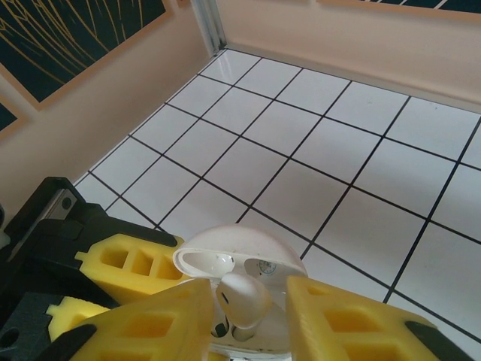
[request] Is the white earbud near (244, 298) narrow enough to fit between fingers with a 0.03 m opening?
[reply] yes
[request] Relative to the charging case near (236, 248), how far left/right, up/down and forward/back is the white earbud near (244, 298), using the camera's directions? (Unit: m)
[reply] 0.003 to the right, 0.014 down and 0.007 back
